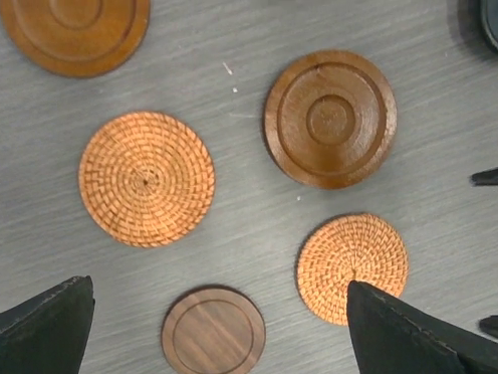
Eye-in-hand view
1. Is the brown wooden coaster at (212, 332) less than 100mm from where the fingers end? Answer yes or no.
No
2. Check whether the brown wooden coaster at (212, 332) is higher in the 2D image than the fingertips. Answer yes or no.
No
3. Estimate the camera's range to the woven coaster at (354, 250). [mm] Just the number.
373
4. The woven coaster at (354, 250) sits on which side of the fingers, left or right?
right
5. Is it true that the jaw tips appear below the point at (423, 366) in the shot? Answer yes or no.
No
